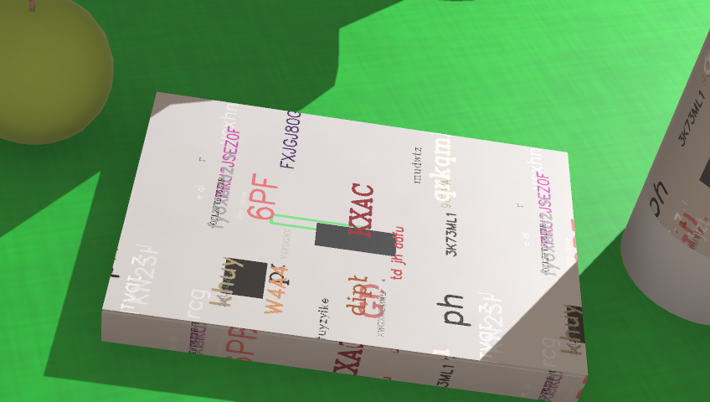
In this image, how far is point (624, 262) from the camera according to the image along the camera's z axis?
24.04 inches

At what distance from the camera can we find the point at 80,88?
57.6 cm

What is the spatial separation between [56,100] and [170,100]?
6.3 centimetres

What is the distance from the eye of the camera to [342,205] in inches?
22.98

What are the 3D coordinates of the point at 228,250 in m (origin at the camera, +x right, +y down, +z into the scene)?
(-0.054, 0.021, 0.555)

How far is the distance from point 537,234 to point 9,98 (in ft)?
0.79

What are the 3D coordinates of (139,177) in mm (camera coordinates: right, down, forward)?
(-95, -10, 577)

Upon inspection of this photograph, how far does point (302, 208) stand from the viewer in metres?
0.58

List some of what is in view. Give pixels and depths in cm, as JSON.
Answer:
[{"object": "book", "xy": [351, 250], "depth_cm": 56.5}]

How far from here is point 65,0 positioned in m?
0.59

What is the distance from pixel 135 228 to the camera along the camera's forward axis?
0.56m

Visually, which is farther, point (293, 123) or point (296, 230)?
point (293, 123)

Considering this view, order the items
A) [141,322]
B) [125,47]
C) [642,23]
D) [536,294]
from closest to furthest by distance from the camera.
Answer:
[141,322] → [536,294] → [125,47] → [642,23]

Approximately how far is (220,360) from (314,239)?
0.07 m

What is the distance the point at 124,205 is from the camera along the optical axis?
23.25 inches

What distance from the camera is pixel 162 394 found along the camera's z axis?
0.52 m

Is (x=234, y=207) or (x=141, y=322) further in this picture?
(x=234, y=207)

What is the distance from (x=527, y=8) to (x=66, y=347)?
34.6cm
